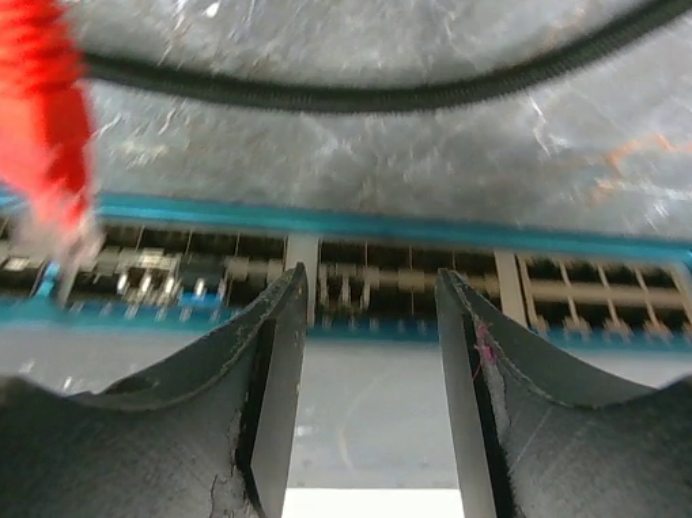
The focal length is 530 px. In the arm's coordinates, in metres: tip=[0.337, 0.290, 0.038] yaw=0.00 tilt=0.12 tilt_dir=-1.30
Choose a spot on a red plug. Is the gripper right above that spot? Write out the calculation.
Red plug: pixel (19, 56)
Spot straight below the gripper: (368, 195)
Gap right in the image ≈ -0.043 m
Gap up in the image ≈ 0.091 m
Image right, in the arm's axes = (cos(yaw), sin(yaw)) = (cos(0.00), sin(0.00)) = (1.000, 0.000)
Image up, in the arm's axes = (-sin(yaw), cos(yaw)) = (0.000, 1.000)
Move = gap right × image right + gap up × image up = -0.043 × (1.000, 0.000) + 0.091 × (0.000, 1.000) = (-0.043, 0.091) m
Goal = tip + move = (0.337, 0.290) + (-0.043, 0.091) = (0.294, 0.381) m
Distance to move = √((-0.043)² + 0.091²) = 0.101 m
Lined up (within 0.02 m)? 0.101 ≥ 0.02, so no
